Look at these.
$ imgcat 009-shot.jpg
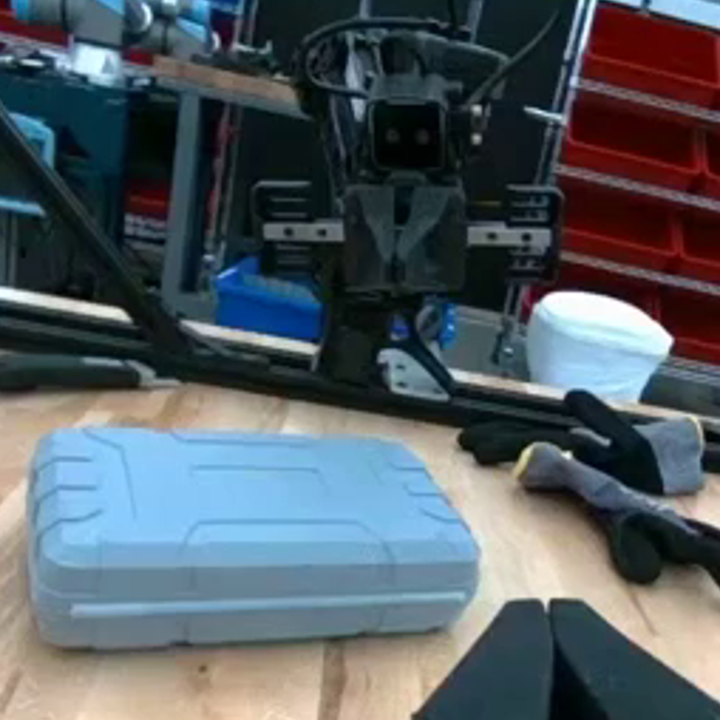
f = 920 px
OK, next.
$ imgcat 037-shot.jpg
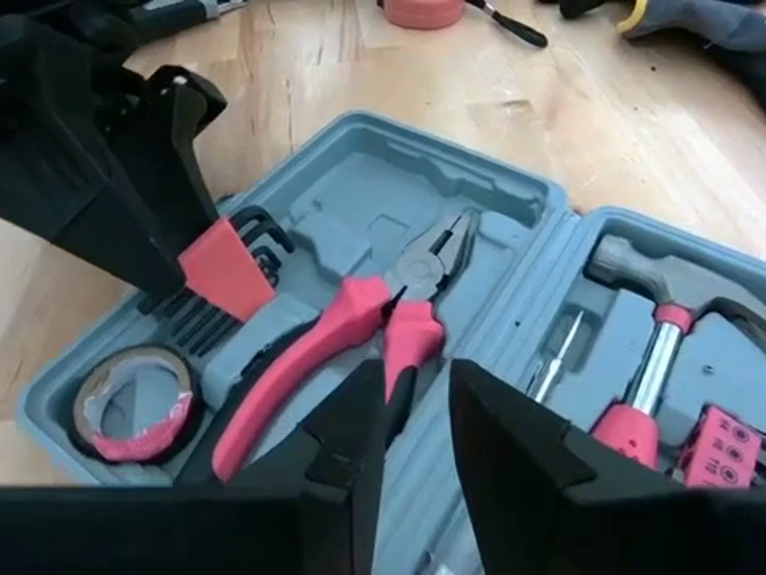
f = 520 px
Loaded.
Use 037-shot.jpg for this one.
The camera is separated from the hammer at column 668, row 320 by 7.3in.
